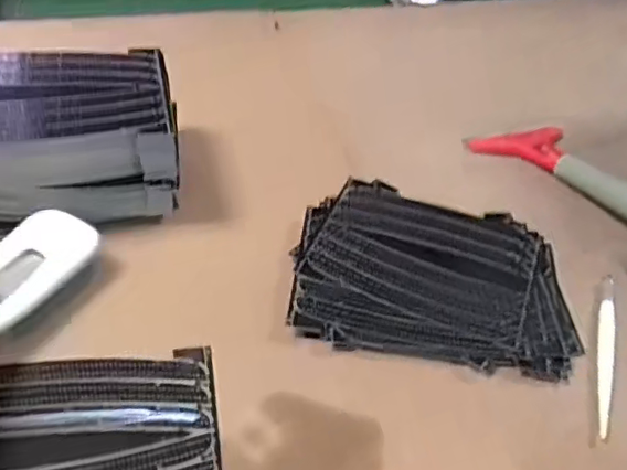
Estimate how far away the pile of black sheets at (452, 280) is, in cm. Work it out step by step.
Endpoints: (290, 254), (564, 298)
Actual size ≈ 20.3 cm
Size in the image = √((564 - 290)² + (298 - 254)²) = 278 px
Focal length ≈ 660 px
Depth = focal length · actual size / size in the image = 660 · 20.3 / 278 = 48.2 cm
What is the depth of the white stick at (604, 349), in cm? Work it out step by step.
Endpoints: (606, 277), (606, 440)
Actual size ≈ 10.9 cm
Size in the image = 440 - 277 = 163 px
Depth = focal length · actual size / size in the image = 660 · 10.9 / 163 = 44.1 cm
